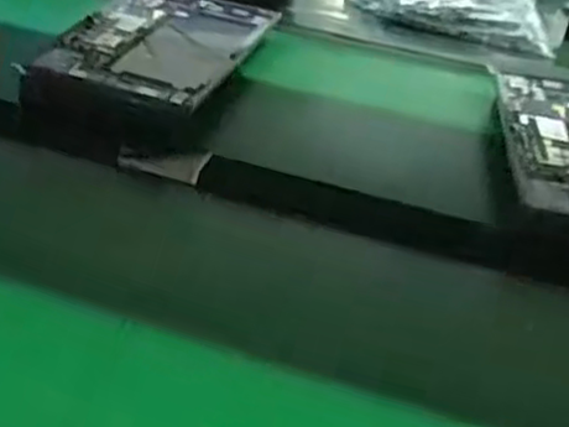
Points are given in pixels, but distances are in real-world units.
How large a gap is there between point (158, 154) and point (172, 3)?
0.898 ft

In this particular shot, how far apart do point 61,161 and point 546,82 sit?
1.537 ft

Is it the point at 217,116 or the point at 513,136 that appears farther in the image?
the point at 217,116

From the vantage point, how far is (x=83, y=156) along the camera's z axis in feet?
2.373

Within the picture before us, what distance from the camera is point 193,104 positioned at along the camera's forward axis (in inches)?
28.26

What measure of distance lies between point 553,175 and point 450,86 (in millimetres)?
211

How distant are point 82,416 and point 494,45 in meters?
0.598

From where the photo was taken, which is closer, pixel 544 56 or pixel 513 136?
pixel 513 136

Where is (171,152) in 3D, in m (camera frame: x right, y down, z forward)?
(-0.094, -0.050, 0.697)

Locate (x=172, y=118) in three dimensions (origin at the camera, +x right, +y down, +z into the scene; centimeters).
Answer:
(-9.4, -8.0, 70.7)

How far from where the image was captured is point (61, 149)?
28.75 inches

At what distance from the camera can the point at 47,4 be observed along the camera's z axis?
1.410 meters

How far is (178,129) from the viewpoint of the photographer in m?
0.702

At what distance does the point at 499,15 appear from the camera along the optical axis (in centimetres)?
97.2

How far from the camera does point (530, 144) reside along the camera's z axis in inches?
29.45

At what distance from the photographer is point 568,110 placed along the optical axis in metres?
0.822

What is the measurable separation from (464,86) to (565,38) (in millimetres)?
208

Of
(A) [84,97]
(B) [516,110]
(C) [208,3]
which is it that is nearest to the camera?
(A) [84,97]

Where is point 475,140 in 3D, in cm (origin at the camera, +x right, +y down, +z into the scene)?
(18.8, -7.3, 89.6)

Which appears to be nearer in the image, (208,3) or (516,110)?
(516,110)

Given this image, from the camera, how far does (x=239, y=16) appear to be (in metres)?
0.899

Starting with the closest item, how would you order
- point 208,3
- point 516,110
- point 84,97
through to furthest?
point 84,97
point 516,110
point 208,3

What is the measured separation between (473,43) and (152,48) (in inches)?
14.85
